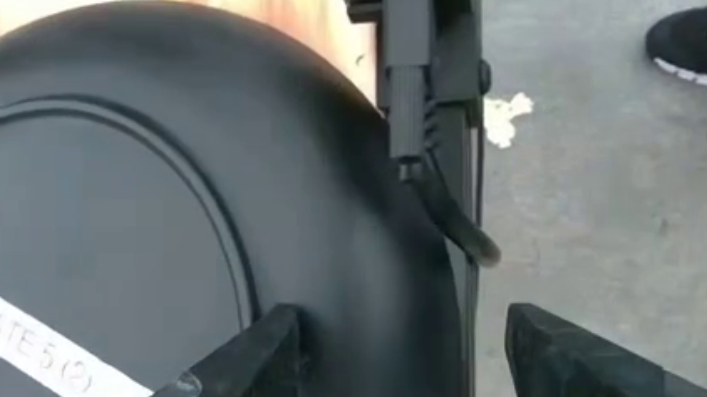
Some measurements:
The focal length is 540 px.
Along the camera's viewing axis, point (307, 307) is 11 cm out.
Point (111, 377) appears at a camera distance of 12 cm.
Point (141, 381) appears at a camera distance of 12 cm.
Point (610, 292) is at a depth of 69 cm.
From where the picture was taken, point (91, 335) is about 12 cm away.
